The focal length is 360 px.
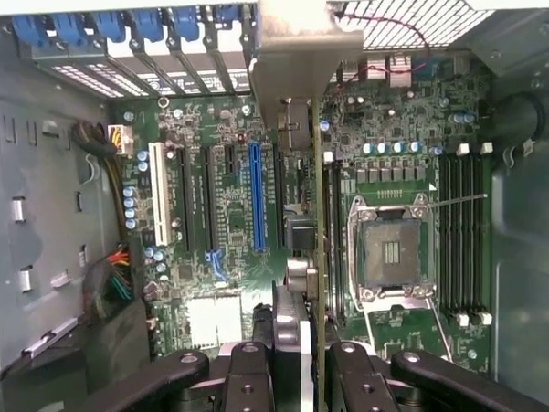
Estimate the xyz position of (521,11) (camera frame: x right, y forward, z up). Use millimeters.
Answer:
(138, 200, 109)

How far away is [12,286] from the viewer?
184mm

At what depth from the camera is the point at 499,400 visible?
79 millimetres

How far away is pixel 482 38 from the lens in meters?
0.24

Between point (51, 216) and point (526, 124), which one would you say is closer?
point (51, 216)

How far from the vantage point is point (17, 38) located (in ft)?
0.64

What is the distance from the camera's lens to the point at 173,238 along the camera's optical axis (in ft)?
1.02

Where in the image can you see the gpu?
(299, 78)

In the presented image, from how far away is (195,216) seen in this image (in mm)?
312

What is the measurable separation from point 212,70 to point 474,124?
0.744 feet

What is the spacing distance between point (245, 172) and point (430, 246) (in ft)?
0.58

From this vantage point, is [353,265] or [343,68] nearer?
[343,68]

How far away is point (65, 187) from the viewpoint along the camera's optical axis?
0.24 metres

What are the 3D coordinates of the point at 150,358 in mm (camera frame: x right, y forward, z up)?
(-112, 322, -138)

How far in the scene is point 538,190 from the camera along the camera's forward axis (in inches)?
10.30

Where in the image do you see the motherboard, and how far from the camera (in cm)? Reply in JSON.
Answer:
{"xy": [221, 215], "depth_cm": 31.3}

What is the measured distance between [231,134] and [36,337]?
19.9 centimetres

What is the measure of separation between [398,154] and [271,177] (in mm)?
112

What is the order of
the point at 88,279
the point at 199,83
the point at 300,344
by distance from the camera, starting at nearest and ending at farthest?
1. the point at 300,344
2. the point at 88,279
3. the point at 199,83
